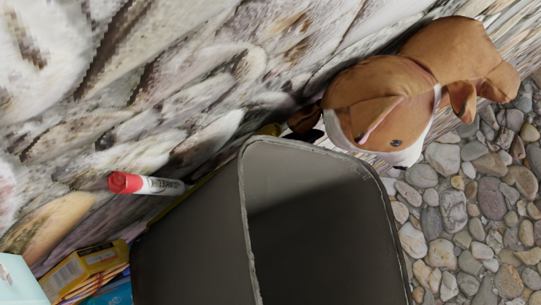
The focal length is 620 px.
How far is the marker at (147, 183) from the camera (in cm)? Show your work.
Edge pixels: (107, 182), (186, 187)
Physical size across the line of sight: about 6.6 cm
Apparent size = sqrt((186 - 107)^2 + (187 - 182)^2) = 79 px
Distance = focal length * physical size / apparent size = 620 * 6.6 / 79 = 51.8 cm
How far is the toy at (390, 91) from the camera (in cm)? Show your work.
Edge pixels: (296, 132), (471, 17)
Physical size across the line of sight: about 20.1 cm
Apparent size = sqrt((471 - 296)^2 + (132 - 17)^2) = 209 px
Distance = focal length * physical size / apparent size = 620 * 20.1 / 209 = 59.6 cm
